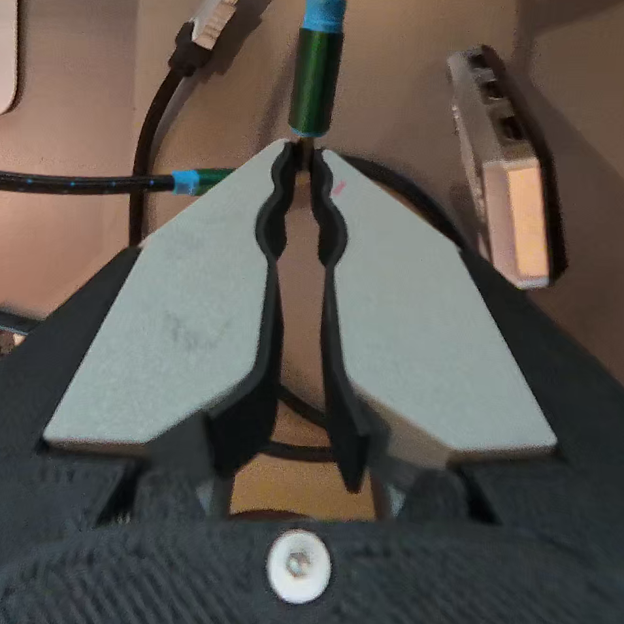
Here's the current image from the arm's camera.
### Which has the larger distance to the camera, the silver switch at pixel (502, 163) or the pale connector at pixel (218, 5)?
My answer is the pale connector.

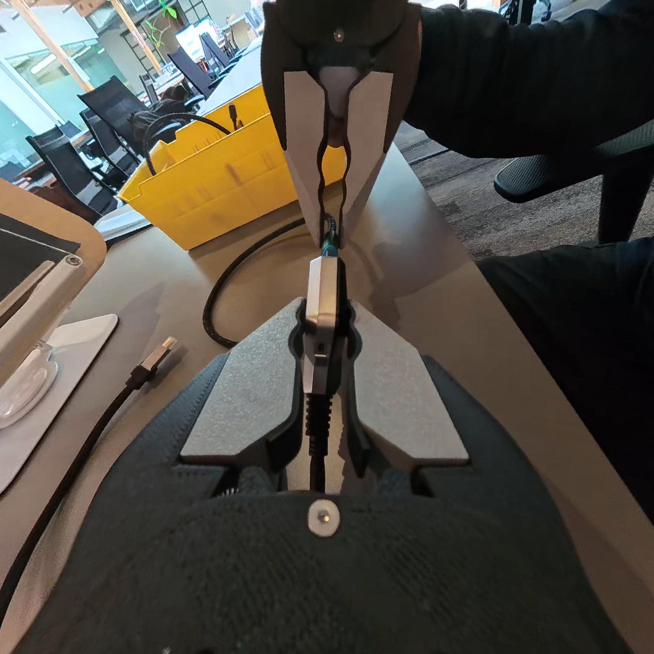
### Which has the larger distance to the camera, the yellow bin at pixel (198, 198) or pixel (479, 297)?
My answer is the yellow bin at pixel (198, 198).

